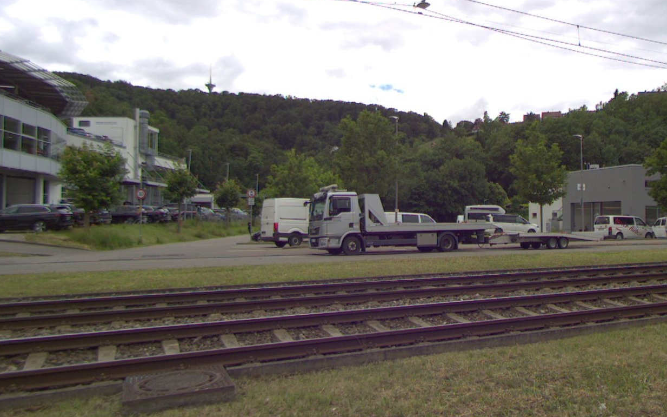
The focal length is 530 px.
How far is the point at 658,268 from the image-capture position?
12.0 m

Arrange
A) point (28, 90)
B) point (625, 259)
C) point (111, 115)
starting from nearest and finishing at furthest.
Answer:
point (625, 259), point (28, 90), point (111, 115)

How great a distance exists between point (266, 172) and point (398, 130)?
11077 millimetres

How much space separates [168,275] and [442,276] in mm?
5804

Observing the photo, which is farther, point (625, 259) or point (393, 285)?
point (625, 259)

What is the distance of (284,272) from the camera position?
39.0 ft

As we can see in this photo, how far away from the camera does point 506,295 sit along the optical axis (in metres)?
8.49

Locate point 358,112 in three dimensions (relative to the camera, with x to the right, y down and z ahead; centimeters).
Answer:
(142, -503, 2889)

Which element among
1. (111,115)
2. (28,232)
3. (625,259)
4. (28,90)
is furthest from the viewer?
(111,115)

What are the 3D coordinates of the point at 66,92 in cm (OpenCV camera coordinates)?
(-2555, -1079, 5491)

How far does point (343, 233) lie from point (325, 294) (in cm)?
1281

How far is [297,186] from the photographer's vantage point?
36.7 metres

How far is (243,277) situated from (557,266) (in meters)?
7.57

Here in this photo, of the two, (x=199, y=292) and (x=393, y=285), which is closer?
(x=199, y=292)

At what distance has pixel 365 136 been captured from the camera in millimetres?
28736

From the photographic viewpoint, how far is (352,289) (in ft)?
35.4

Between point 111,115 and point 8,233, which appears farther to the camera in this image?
point 111,115

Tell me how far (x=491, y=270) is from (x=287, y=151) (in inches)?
1019

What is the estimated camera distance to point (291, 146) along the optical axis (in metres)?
36.4

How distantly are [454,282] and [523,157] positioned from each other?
1010 inches

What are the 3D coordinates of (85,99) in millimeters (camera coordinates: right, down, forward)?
(-25035, -10758, 57637)

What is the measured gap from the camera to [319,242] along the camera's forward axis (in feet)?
71.3

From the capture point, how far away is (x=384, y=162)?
2785cm
